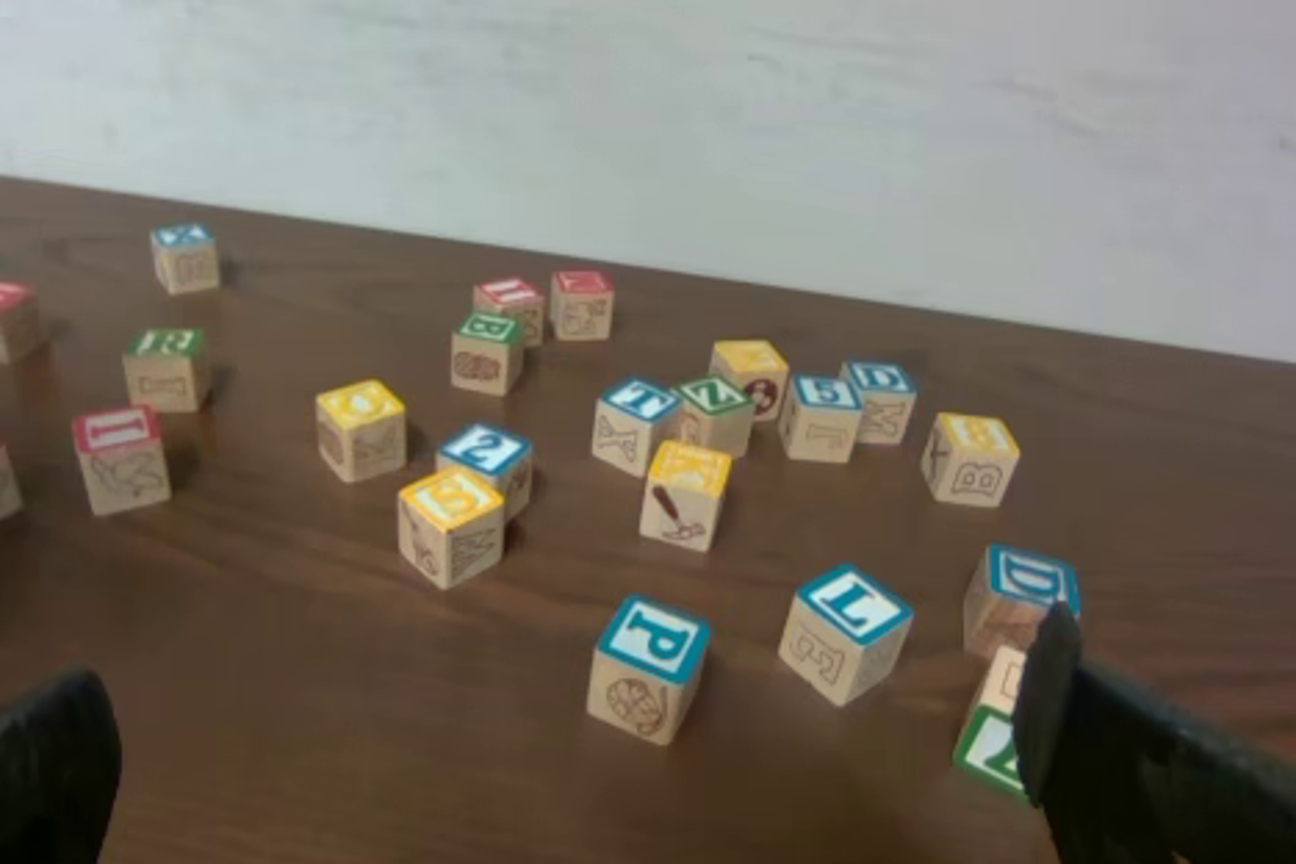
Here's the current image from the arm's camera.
Operator: Do you know how wide the cube at pixel x=646, y=666 is? Answer in a sentence.
Robot: The cube at pixel x=646, y=666 measures 33 mm across.
